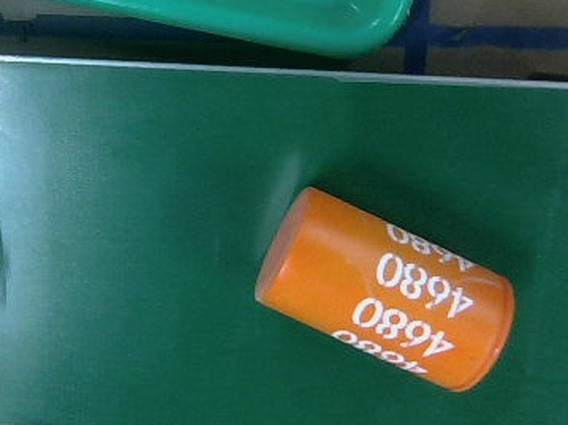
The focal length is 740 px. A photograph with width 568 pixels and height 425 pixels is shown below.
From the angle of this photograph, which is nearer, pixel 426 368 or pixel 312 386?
pixel 426 368

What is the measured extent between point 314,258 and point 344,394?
0.084 metres

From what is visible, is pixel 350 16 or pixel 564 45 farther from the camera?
pixel 564 45

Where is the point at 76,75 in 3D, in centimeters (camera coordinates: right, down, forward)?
(-7.7, -5.1, 26.9)

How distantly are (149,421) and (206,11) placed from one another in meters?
0.172

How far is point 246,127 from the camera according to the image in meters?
0.276

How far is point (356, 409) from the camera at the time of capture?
30.3 cm

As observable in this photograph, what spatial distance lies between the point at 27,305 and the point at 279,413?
11.0 cm

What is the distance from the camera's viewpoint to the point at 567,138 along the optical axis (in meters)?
0.282

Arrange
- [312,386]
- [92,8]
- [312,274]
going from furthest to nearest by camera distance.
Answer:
[92,8], [312,386], [312,274]

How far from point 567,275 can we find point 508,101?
72 mm

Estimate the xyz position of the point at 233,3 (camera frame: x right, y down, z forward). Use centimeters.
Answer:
(-2.2, -9.0, 31.4)

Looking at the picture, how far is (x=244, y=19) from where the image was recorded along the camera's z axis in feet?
1.012

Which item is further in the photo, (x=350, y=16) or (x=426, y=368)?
(x=350, y=16)

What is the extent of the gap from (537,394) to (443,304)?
3.39 inches

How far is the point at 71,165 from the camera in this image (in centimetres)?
27.7

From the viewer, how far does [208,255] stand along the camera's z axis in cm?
28.7

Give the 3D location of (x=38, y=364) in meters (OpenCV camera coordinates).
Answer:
(-0.099, 0.062, 0.293)

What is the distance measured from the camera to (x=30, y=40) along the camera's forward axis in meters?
0.330

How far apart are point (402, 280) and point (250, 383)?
3.45 inches

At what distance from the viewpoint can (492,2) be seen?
0.337 meters

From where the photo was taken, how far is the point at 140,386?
0.973 feet

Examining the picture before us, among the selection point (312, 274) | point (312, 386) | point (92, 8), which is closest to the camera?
point (312, 274)
